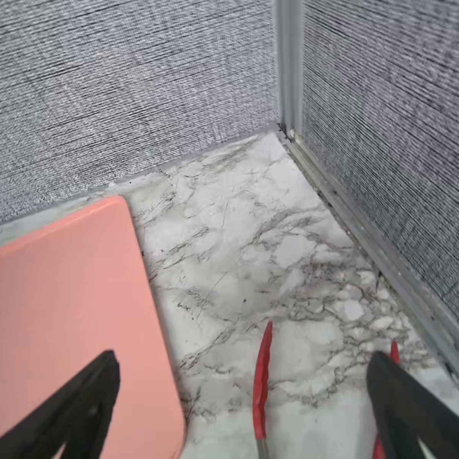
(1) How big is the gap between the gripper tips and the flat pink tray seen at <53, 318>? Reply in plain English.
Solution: The straight-line distance between the gripper tips and the flat pink tray seen at <53, 318> is 353 mm.
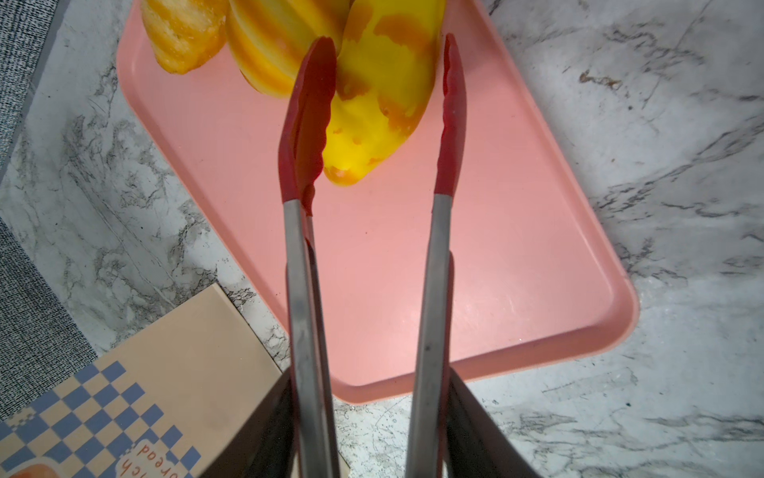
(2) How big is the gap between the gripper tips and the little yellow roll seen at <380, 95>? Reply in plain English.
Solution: The straight-line distance between the gripper tips and the little yellow roll seen at <380, 95> is 121 mm.
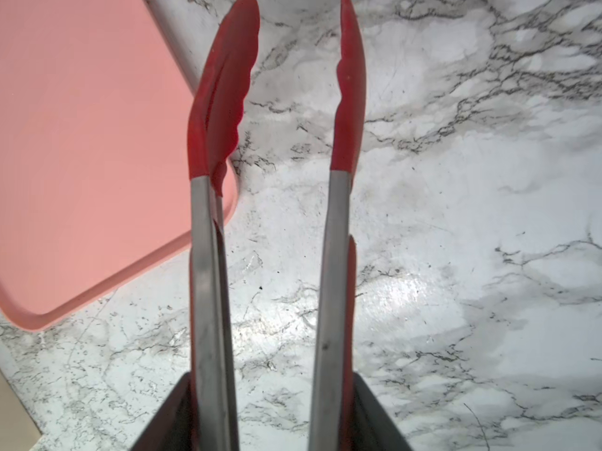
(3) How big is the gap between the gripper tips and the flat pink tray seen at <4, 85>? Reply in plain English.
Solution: The straight-line distance between the gripper tips and the flat pink tray seen at <4, 85> is 306 mm.
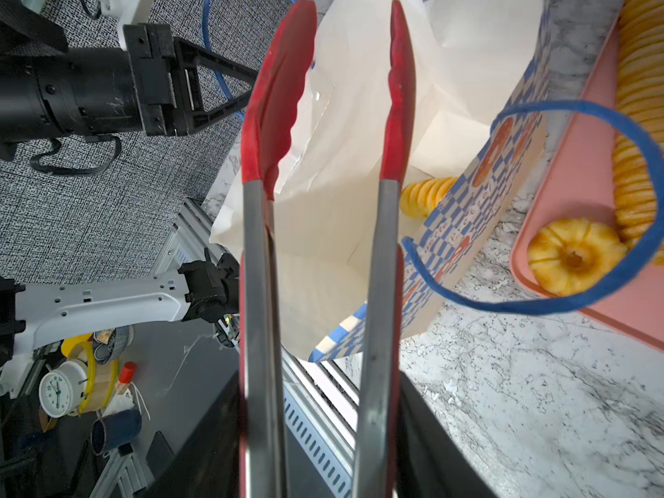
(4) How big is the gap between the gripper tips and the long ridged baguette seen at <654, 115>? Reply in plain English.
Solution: The straight-line distance between the gripper tips and the long ridged baguette seen at <654, 115> is 445 mm.
